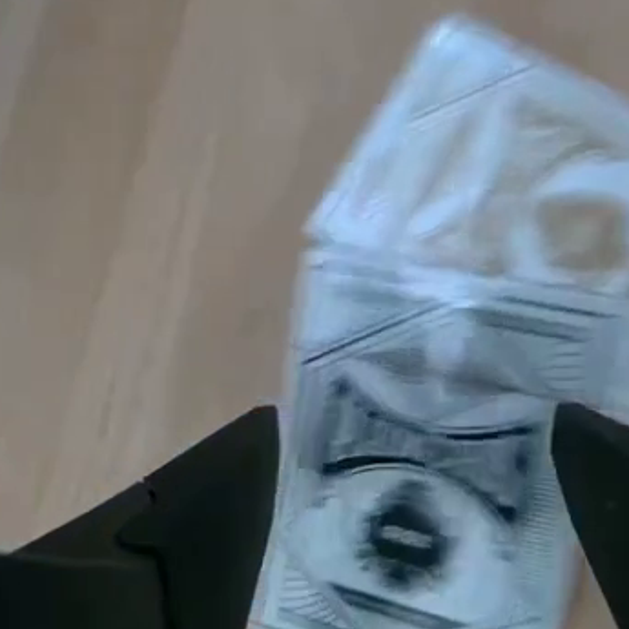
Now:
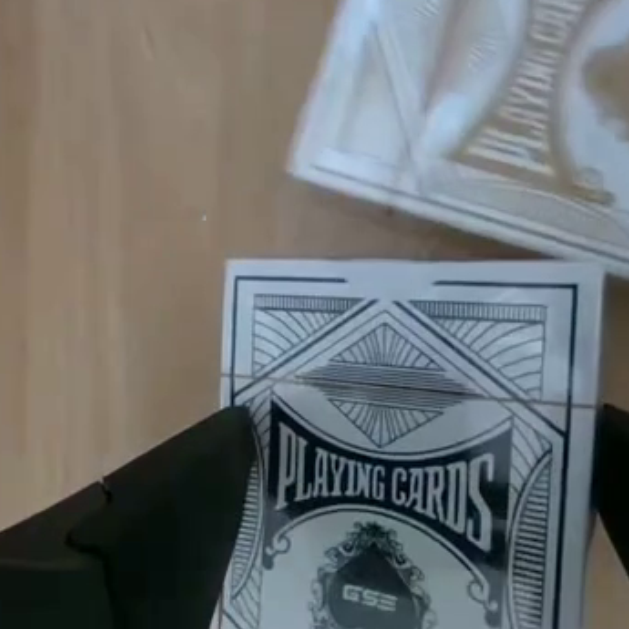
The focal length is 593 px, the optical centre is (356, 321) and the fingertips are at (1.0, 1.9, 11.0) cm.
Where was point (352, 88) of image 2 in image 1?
[364, 186]
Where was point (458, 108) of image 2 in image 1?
[440, 214]
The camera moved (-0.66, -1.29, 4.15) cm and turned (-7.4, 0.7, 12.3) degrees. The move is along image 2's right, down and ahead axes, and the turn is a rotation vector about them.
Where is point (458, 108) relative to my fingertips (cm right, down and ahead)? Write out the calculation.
Match in image 1: (440, 214)
Lens distortion: small
With the camera's turn undone = (440, 214) rotated by (7.4, -0.7, -12.3) degrees = (402, 118)
Shift in x = 402 − 458 = -56 px
Pixels from centre = 402 − 356 = 46 px
Depth = (focal length × move right − pixels from centre × move ahead) / shift = (593 × (-0.66) − 46 × 4.15) / (-56) = (-391.38 − 190.9) / (-56) = -582.28 / (-56) = 10.4 cm
Right of the camera = (x − centre x) × depth / focal length = (458 − 356) × 10.4 / 593 = 1.8 cm
Down from the camera = (y − centre y) × depth / focal length = (108 − 321) × 10.4 / 593 = -3.7 cm
From the fingertips = (right, down, depth) − fingertips = (1.8, -3.7, 10.4) − (1.0, 1.9, 11.0) = (0.8, -5.6, -0.6) cm
Would the fingertips close on that exact spot? no
